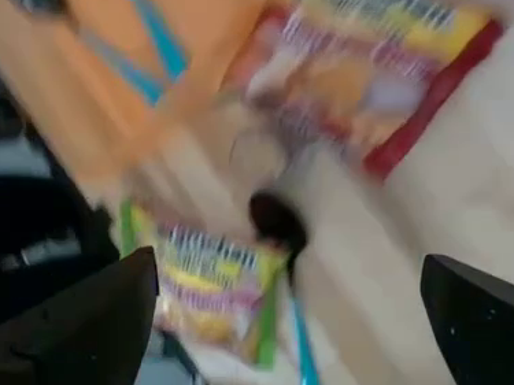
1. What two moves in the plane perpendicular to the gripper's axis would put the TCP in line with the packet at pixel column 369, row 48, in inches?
right 2.0 in / up 1.8 in
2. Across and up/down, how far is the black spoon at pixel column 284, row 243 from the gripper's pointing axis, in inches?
right 0.6 in / down 3.8 in
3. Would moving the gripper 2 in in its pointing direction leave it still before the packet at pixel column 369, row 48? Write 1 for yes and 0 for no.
1
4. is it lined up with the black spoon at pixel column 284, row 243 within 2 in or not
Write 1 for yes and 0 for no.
0
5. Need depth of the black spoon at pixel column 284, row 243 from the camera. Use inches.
13.2 in
